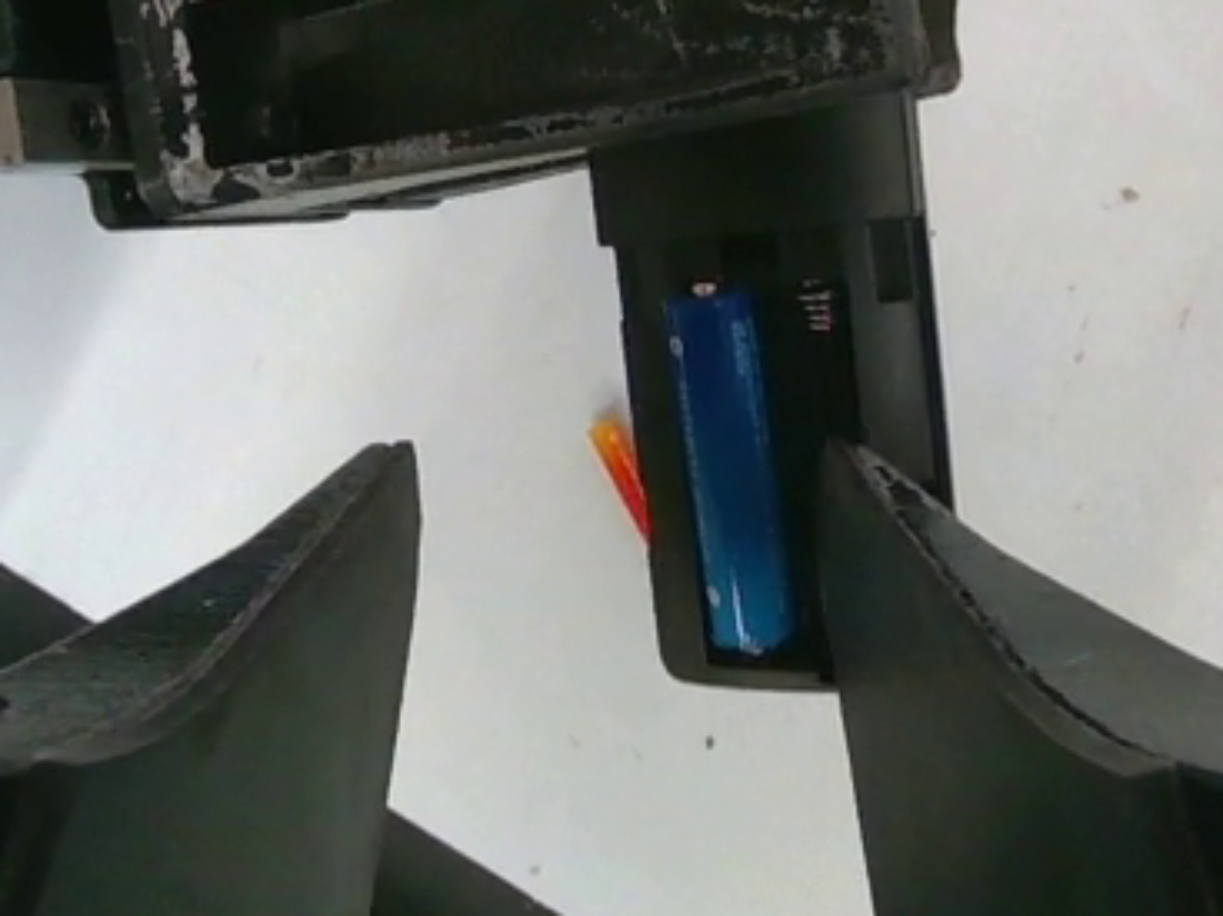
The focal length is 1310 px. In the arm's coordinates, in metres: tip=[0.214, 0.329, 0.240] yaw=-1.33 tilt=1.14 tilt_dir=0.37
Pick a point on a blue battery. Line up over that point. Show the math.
Blue battery: at (751, 611)
Spot straight below the gripper: (621, 477)
Offset right in the image: about 0.015 m
Offset up in the image: about -0.016 m
Image right, in the arm's axes = (cos(yaw), sin(yaw)) = (cos(-1.33), sin(-1.33)) = (0.238, -0.971)
Image up, in the arm's axes = (-sin(yaw), cos(yaw)) = (0.971, 0.238)
Move = offset right * image right + offset up * image up = 0.015 * (0.238, -0.971) + (-0.016) * (0.971, 0.238) = (-0.012, -0.018) m
New position = tip + move = (0.214, 0.329) + (-0.012, -0.018) = (0.202, 0.311) m
Length of the move = sqrt((-0.012)^2 + (-0.018)^2) = 0.022 m
Already lined up (within 0.02 m)? 0.022 >= 0.02, so no
